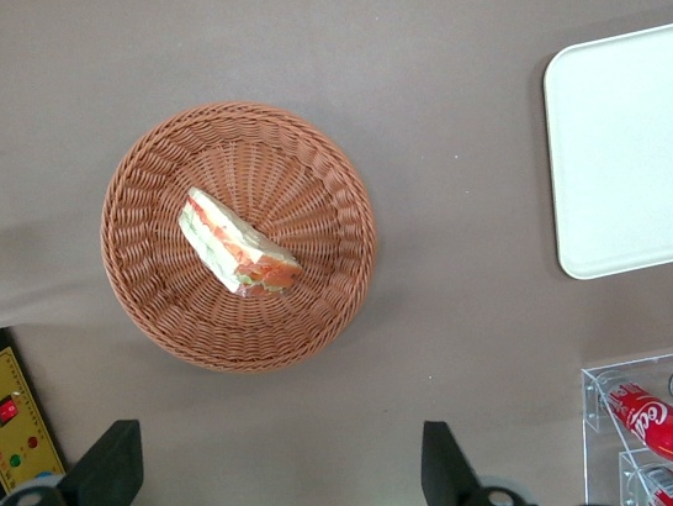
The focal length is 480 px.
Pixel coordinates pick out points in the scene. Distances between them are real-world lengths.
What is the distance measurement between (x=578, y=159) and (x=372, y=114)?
0.798ft

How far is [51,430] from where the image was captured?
599 mm

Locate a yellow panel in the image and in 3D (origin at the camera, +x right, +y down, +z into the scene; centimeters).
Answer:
(4, 425), at (-37.3, 19.3, 51.4)

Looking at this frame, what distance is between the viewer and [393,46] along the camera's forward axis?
52.7 cm

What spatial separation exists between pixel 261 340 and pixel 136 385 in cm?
18.4

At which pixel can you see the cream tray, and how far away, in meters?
[639, 147], 0.561 meters

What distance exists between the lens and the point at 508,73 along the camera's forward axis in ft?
1.769

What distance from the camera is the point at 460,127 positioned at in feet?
1.800

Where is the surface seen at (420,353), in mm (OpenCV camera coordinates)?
(106, 127, 602)

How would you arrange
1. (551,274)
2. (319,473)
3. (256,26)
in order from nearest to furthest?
(256,26) < (551,274) < (319,473)

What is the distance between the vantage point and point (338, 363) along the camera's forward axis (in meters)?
0.600

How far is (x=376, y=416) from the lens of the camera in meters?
0.617

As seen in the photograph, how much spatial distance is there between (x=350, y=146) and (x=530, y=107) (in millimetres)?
205

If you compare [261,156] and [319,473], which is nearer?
[261,156]

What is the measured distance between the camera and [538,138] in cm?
55.5

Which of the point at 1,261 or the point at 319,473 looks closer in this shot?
the point at 1,261

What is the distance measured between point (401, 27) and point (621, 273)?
1.289 ft

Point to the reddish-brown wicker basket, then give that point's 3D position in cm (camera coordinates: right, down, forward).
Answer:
(146,294), at (-21.6, 4.7, 53.3)

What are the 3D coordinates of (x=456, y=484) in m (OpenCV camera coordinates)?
(0.029, 0.055, 0.112)

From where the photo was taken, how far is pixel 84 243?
55.3 cm

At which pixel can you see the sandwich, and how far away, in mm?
[239, 246], 452 mm
